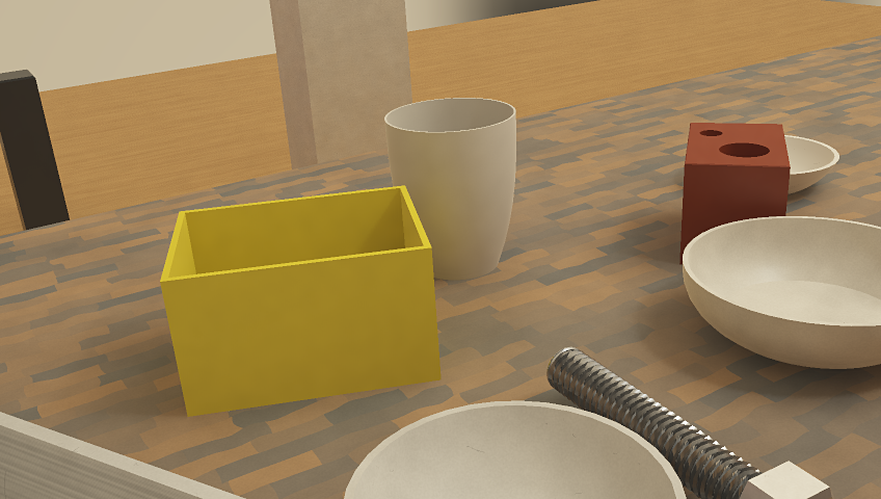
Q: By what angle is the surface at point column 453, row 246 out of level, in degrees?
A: 76
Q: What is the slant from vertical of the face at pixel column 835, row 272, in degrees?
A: 47
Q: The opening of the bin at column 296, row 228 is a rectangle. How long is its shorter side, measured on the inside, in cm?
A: 7.8
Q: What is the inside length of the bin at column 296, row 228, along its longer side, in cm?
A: 10.6
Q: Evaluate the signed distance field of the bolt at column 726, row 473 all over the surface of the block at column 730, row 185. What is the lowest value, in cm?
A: 14.4
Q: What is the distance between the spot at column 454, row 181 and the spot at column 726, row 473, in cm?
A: 22.0
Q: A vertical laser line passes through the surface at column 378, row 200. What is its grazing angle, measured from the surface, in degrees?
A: 0
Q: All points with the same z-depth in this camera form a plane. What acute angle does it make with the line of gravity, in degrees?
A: 23
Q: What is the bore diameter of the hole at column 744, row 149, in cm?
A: 2.6
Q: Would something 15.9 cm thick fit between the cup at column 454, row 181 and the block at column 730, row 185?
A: no
